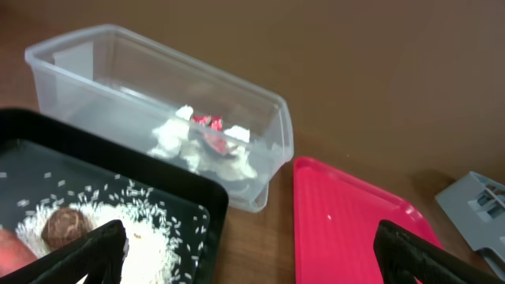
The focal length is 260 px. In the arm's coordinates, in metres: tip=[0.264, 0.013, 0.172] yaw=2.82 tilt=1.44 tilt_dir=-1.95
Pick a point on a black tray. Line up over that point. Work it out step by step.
Black tray: pixel (44, 147)
Spot straight below the gripper: below the picture
Error right in the picture ≈ -0.191 m
Error up in the picture ≈ 0.188 m
Picture right, in the arm's axes = (cos(yaw), sin(yaw)) = (cos(2.82), sin(2.82)) = (-0.949, 0.316)
Picture up, in the arm's axes = (-sin(yaw), cos(yaw)) = (-0.316, -0.949)
Move = error right × picture right + error up × picture up = -0.191 × (-0.949, 0.316) + 0.188 × (-0.316, -0.949) = (0.122, -0.239) m
Target = tip + move = (0.264, 0.013) + (0.122, -0.239) = (0.386, -0.226) m
Distance to move = √(0.122² + (-0.239)²) = 0.268 m
Already lined up (within 0.02 m)? 0.268 ≥ 0.02, so no
